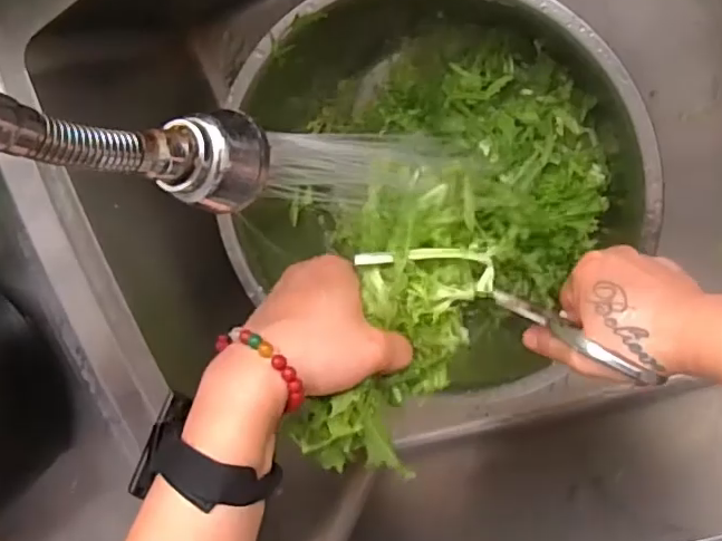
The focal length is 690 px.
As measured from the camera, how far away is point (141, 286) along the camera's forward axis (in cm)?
60.9

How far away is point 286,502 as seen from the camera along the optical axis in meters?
0.619

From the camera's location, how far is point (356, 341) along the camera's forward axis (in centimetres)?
38.4

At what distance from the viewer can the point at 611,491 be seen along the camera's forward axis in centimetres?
53.7

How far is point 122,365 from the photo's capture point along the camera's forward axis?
0.514 meters

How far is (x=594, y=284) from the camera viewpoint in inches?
14.70

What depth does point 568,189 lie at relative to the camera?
55.3 centimetres

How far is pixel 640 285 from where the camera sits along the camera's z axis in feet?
1.173

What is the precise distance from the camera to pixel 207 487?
329mm
